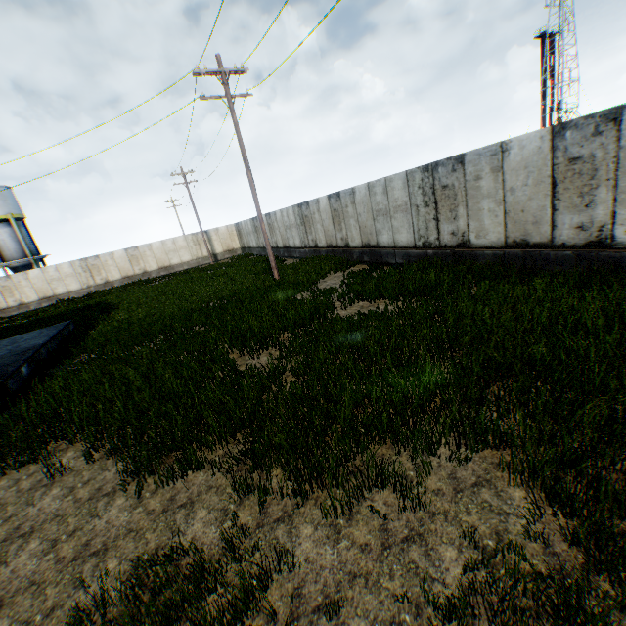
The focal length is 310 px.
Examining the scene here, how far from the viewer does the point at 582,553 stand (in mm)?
2428

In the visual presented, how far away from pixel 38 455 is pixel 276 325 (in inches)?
217

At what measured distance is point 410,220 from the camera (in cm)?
1238

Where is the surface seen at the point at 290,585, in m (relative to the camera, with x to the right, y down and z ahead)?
(-0.20, 2.53, 2.90)

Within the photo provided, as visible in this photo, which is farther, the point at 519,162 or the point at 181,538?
the point at 519,162

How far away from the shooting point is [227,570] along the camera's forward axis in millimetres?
3125

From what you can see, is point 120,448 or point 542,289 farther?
point 542,289

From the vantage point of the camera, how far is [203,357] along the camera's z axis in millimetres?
8250

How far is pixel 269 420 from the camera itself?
16.4 feet

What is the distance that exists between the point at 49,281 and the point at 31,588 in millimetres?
35893

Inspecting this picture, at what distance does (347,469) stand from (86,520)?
11.8 feet

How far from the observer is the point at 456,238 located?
10.8 m

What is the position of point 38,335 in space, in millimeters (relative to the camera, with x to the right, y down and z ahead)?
(-12388, 994, 14133)

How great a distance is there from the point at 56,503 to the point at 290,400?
3732mm

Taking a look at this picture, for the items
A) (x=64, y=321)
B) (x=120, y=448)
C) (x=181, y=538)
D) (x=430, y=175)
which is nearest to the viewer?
(x=181, y=538)

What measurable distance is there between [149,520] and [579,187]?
1059 cm

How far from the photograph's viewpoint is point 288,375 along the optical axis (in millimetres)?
6762

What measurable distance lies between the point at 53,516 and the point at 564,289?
32.7 feet

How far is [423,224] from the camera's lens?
468 inches

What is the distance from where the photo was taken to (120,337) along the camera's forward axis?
1160 cm

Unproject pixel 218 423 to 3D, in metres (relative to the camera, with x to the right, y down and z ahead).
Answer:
(-1.56, 1.82, 5.17)

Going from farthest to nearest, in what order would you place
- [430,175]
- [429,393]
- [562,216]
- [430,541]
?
[430,175] > [562,216] > [429,393] > [430,541]

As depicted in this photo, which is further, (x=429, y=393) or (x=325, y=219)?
(x=325, y=219)
